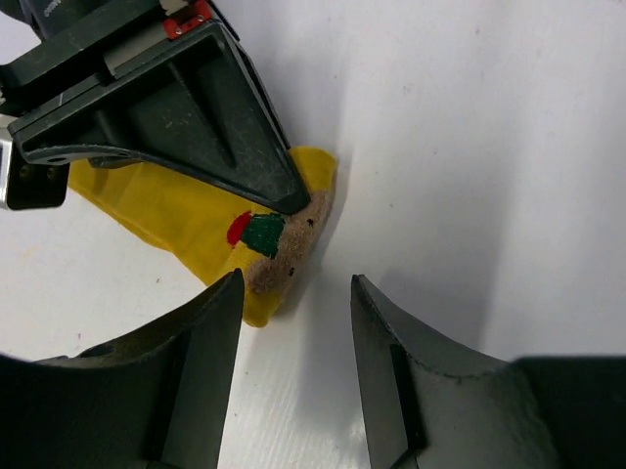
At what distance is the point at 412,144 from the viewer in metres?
0.182

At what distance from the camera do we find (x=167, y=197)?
21.5 cm

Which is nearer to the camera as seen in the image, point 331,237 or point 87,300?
point 331,237

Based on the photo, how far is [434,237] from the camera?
0.542 feet

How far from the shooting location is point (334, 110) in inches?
8.11

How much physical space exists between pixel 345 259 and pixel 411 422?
0.388 feet

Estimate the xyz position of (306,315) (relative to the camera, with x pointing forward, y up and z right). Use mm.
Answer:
(179, -37, -2)

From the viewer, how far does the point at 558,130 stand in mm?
157

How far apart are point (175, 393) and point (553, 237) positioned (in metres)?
0.143

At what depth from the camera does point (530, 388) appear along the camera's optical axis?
35 mm

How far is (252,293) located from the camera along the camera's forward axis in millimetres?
168

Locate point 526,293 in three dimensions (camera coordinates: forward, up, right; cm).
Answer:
(14.5, -2.2, 8.2)

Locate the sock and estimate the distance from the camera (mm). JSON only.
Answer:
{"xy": [176, 215], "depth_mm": 210}

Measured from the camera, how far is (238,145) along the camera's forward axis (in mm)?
161

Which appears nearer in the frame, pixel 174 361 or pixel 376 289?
pixel 174 361

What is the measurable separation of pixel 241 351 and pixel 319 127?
0.123 m

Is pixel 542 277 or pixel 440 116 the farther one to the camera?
pixel 440 116

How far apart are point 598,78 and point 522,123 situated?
3.3 centimetres
